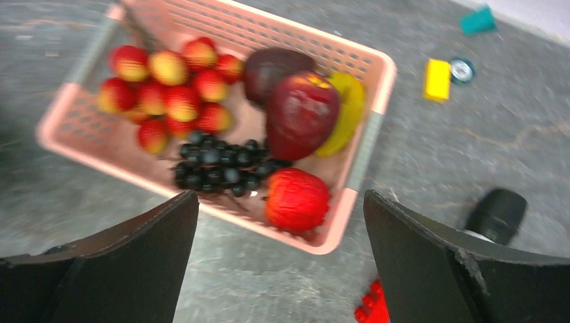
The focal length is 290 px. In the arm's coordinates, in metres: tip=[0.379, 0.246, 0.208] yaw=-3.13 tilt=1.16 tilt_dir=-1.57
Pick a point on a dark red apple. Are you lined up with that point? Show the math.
Dark red apple: at (303, 104)
Spot straight below the gripper: (278, 217)
Error right in the picture ≈ 0.020 m
Error up in the picture ≈ 0.091 m
Picture right, in the arm's axes = (cos(yaw), sin(yaw)) = (cos(-3.13), sin(-3.13)) = (-1.000, -0.012)
Picture up, in the arm's axes = (-sin(yaw), cos(yaw)) = (0.012, -1.000)
Move = error right × picture right + error up × picture up = 0.020 × (-1.000, -0.012) + 0.091 × (0.012, -1.000) = (-0.019, -0.091) m
Target = tip + move = (0.379, 0.246) + (-0.019, -0.091) = (0.360, 0.155) m
Distance to move = √((-0.019)² + (-0.091)²) = 0.093 m
Lined up (within 0.02 m)? 0.093 ≥ 0.02, so no
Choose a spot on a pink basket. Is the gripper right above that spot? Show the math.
Pink basket: at (86, 134)
Spot straight below the gripper: (278, 217)
Error right in the picture ≈ -0.206 m
Error up in the picture ≈ 0.087 m
Picture right, in the arm's axes = (cos(yaw), sin(yaw)) = (cos(-3.13), sin(-3.13)) = (-1.000, -0.012)
Picture up, in the arm's axes = (-sin(yaw), cos(yaw)) = (0.012, -1.000)
Move = error right × picture right + error up × picture up = -0.206 × (-1.000, -0.012) + 0.087 × (0.012, -1.000) = (0.207, -0.085) m
Target = tip + move = (0.379, 0.246) + (0.207, -0.085) = (0.586, 0.161) m
Distance to move = √(0.207² + (-0.085)²) = 0.224 m
Lined up (within 0.02 m)? 0.224 ≥ 0.02, so no
